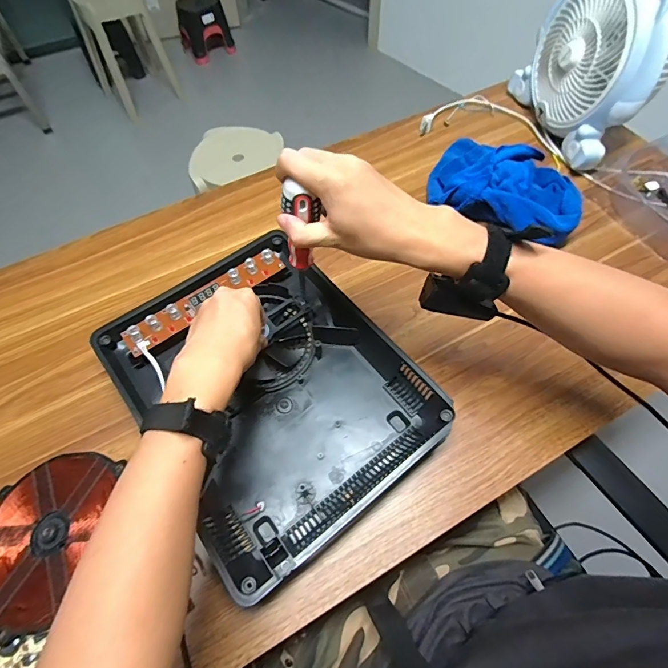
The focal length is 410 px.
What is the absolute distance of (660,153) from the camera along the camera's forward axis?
704 mm

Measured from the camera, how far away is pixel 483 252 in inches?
13.24

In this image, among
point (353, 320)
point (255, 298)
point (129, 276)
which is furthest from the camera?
point (129, 276)

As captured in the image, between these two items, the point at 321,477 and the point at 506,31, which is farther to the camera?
the point at 506,31

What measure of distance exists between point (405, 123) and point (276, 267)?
433 millimetres

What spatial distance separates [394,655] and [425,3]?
241.8cm

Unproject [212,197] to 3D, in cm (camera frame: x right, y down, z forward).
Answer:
(-20.2, -22.6, 68.2)

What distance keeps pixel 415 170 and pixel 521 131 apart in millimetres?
238

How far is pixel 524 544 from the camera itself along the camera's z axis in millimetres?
562

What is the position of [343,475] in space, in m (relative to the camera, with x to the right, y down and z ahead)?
(0.010, 0.150, 0.437)

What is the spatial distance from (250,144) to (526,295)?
1.062 m

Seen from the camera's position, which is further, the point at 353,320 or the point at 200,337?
the point at 353,320

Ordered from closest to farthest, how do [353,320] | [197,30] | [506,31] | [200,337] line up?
[200,337] → [353,320] → [506,31] → [197,30]

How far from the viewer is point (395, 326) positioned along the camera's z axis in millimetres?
541

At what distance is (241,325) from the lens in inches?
14.80

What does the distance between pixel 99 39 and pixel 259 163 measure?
1.285 metres

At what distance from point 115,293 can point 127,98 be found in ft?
5.969

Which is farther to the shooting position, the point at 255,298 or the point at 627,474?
the point at 627,474

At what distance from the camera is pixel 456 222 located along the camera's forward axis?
350 mm

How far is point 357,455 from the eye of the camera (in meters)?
0.446

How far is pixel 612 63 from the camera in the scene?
60.8cm

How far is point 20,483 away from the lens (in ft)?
1.452

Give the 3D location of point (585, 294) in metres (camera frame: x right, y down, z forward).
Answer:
(0.204, -0.032, 0.334)
